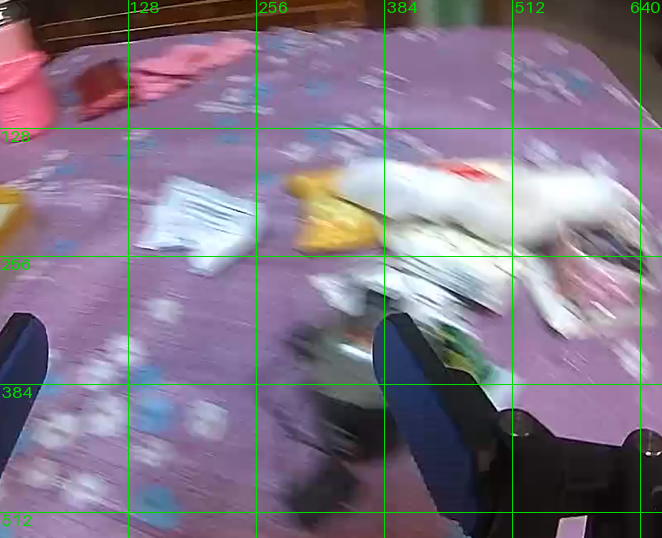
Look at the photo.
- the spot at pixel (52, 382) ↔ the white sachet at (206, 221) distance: 15.5 cm
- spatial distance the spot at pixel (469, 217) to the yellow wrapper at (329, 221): 9.9 cm
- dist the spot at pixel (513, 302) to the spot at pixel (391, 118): 25.6 cm
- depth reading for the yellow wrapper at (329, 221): 34.4 cm
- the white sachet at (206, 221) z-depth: 35.0 cm
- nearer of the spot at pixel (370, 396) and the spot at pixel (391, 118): the spot at pixel (370, 396)
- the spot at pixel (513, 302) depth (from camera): 30.1 cm
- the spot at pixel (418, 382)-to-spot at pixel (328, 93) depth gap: 44.0 cm
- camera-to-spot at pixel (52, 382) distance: 26.4 cm
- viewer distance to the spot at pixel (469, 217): 29.1 cm
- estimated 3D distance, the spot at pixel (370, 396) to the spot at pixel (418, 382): 10.4 cm
